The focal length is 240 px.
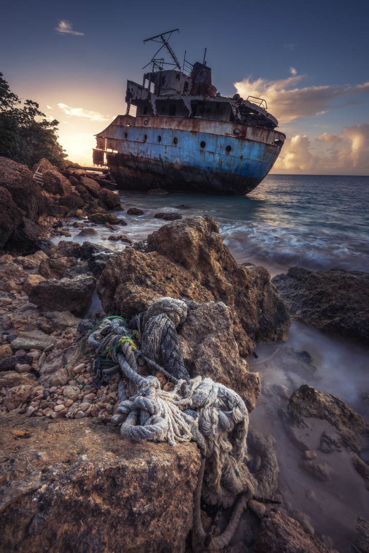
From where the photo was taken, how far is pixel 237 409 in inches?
60.5

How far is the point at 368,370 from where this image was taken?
314 cm

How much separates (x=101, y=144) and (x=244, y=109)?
11930 mm

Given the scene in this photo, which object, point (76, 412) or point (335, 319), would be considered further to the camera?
point (335, 319)

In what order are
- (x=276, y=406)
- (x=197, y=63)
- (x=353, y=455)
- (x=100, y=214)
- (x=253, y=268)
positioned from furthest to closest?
(x=197, y=63) > (x=100, y=214) > (x=253, y=268) > (x=276, y=406) > (x=353, y=455)

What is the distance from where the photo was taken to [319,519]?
5.69ft

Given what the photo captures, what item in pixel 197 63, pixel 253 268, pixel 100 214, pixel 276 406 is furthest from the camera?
pixel 197 63

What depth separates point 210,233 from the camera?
10.2 feet

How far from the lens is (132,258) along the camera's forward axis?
2.64 m

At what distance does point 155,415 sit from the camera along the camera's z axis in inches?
53.4

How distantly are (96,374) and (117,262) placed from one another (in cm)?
118

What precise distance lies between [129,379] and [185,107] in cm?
2035

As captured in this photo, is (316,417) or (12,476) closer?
(12,476)

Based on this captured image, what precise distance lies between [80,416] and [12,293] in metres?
2.65

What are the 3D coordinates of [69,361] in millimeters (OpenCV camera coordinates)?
(-974, 724, 2045)

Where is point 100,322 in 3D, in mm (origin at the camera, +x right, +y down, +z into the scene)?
(-767, 420, 2186)

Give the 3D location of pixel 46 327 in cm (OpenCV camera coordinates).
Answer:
(-151, 56, 263)

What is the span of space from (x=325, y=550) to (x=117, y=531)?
1363 millimetres

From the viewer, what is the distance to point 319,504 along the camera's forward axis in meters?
1.82

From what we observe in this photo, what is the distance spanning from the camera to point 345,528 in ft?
5.58

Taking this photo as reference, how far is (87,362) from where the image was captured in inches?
78.8

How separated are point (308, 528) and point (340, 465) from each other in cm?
61

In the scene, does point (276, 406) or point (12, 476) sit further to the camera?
point (276, 406)
